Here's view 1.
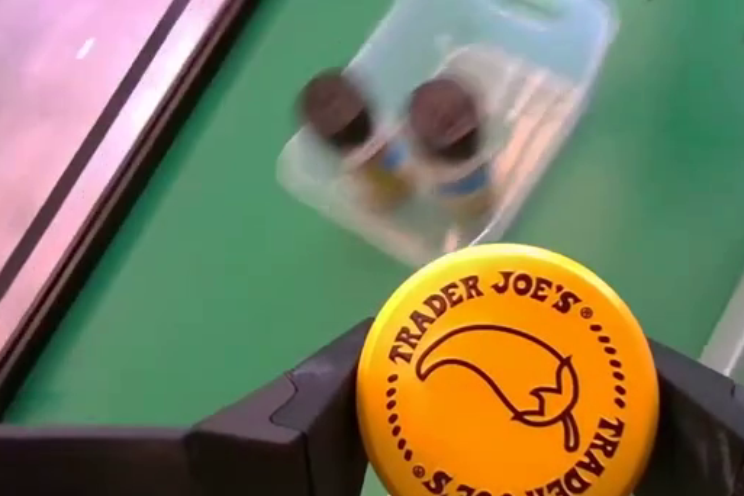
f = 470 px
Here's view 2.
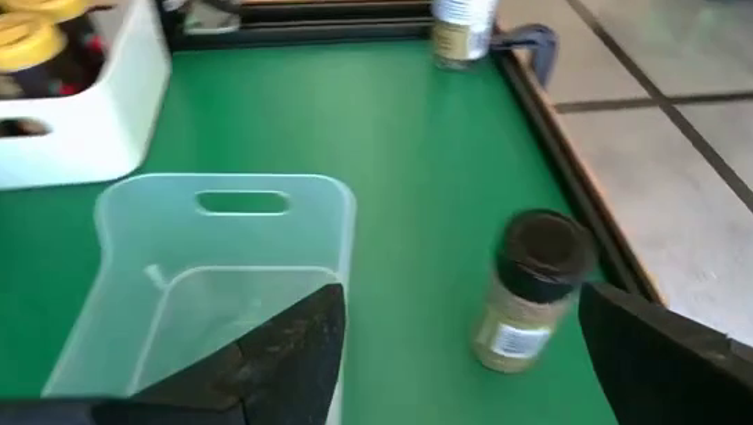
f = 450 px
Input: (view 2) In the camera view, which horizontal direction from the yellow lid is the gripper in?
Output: right
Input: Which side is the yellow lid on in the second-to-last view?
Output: right
